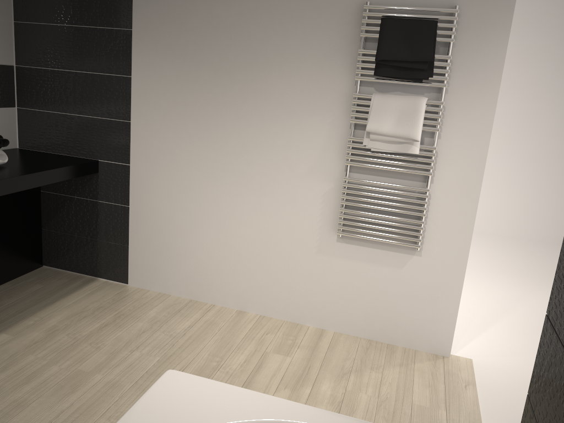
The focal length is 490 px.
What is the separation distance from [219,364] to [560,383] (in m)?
1.70

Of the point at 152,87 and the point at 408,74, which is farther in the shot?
the point at 152,87

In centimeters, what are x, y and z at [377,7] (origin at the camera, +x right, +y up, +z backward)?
(49, 97, -252)

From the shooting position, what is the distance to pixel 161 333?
2796 mm

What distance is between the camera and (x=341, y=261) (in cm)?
289

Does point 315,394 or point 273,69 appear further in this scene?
point 273,69

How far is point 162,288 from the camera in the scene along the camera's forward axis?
330 cm

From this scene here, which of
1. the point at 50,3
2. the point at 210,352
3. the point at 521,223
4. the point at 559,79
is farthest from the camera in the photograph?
the point at 521,223

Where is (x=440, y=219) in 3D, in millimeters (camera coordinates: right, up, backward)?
(871, -132, -2677)

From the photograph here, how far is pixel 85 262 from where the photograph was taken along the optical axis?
343cm

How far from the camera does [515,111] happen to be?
17.0 feet

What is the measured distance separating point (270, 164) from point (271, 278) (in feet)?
2.35

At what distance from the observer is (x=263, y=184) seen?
2935mm

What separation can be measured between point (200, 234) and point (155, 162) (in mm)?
543

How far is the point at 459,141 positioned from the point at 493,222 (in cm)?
327

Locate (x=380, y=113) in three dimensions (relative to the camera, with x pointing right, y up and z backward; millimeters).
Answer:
(520, 433, -2566)

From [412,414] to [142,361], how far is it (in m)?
1.36

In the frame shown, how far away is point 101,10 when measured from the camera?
3013 mm

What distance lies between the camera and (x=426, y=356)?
111 inches

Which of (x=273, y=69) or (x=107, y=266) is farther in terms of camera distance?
(x=107, y=266)

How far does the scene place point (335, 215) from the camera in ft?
9.33

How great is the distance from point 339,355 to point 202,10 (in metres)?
2.12

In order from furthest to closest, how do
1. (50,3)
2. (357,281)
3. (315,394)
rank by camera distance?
1. (50,3)
2. (357,281)
3. (315,394)
